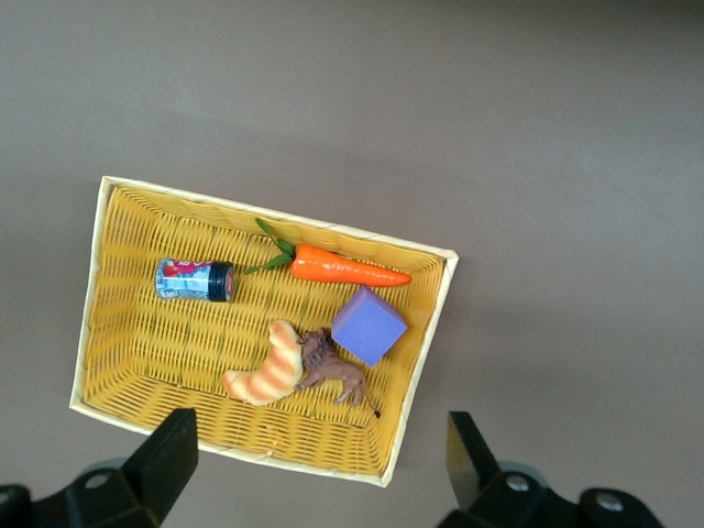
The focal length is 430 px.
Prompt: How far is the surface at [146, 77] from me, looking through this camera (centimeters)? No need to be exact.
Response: The depth is 49 centimeters.

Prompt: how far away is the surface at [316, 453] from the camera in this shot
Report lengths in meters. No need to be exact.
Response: 0.51 meters, roughly.

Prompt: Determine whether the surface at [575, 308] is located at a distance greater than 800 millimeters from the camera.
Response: No

